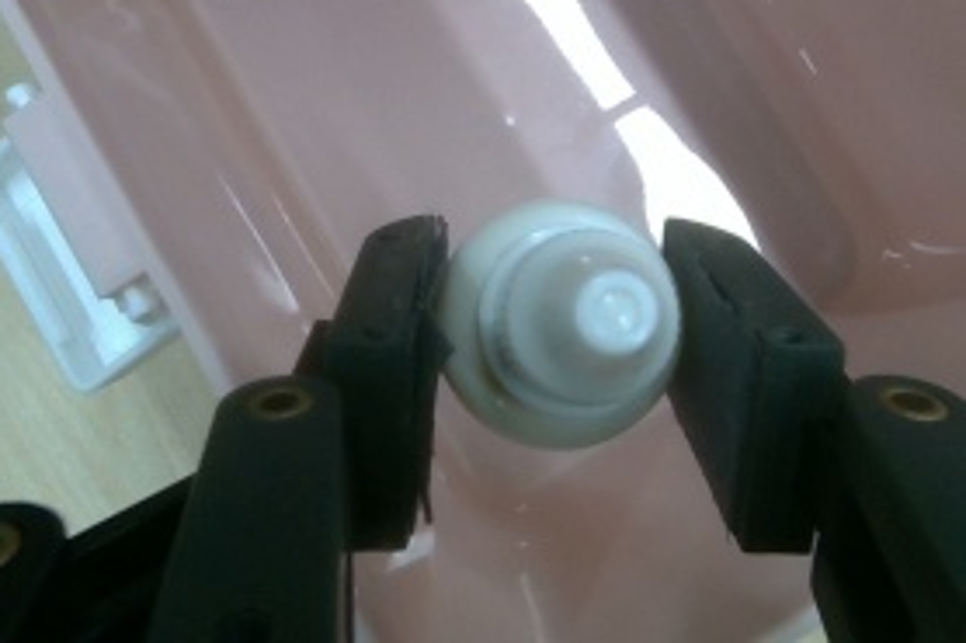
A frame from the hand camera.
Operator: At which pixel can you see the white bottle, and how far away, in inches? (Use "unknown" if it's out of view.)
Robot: (561,321), 3.2 inches
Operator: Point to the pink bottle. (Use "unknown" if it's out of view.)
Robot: unknown
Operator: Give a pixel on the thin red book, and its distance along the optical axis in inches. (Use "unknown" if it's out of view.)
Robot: unknown
